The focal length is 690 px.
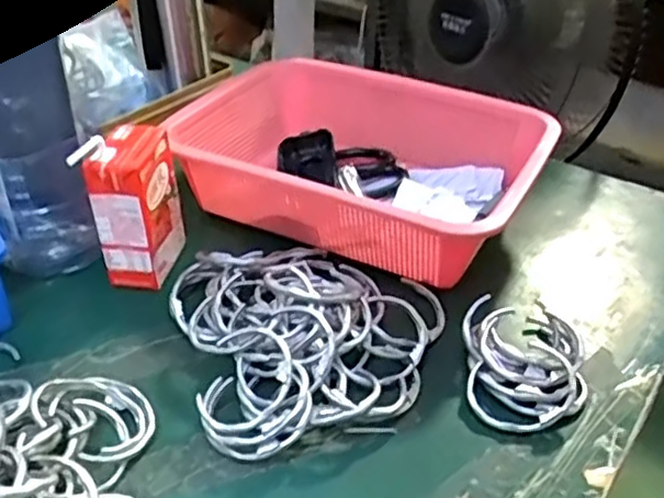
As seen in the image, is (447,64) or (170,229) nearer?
(170,229)

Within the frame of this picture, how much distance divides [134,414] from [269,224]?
202mm

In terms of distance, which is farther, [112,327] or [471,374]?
[112,327]

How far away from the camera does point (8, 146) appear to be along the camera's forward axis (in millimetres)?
525

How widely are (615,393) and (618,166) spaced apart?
1.84 metres

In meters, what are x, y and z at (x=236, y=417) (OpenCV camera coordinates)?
(-0.059, 0.105, 0.433)

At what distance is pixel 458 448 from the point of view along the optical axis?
42.1 cm

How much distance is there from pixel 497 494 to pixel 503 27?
535 mm

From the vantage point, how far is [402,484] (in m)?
0.40

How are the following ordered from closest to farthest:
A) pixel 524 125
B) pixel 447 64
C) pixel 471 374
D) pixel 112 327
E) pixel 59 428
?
pixel 59 428
pixel 471 374
pixel 112 327
pixel 524 125
pixel 447 64

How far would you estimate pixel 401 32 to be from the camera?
0.97 metres

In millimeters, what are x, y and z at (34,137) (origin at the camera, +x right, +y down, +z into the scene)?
(-226, -85, 528)

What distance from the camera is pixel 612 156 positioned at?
2119mm

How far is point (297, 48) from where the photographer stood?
69.7 centimetres

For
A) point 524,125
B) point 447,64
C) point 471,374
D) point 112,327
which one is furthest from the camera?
point 447,64

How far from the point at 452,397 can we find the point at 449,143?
0.975 feet

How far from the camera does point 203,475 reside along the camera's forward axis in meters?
0.40

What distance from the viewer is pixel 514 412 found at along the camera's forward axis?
0.44 metres

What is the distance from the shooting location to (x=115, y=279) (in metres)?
0.53

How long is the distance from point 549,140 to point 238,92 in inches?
11.11

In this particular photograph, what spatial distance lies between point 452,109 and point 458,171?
0.07 metres

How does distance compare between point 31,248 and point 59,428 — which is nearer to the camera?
point 59,428

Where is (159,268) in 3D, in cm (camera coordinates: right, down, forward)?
(-13.3, 1.5, 53.6)
